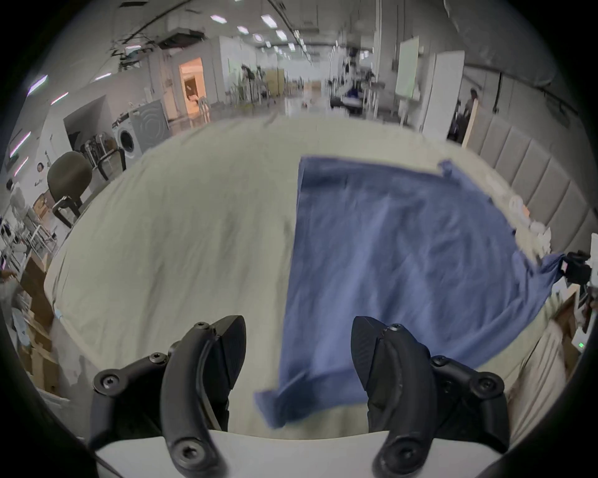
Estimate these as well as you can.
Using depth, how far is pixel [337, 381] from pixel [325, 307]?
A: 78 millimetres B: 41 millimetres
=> A
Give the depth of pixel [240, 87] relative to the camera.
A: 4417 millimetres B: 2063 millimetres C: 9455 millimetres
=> A
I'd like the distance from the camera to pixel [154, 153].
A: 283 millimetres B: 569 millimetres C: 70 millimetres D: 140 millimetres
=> B
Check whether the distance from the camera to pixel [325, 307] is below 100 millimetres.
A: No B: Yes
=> A
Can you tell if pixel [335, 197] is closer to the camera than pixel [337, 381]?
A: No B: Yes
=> A
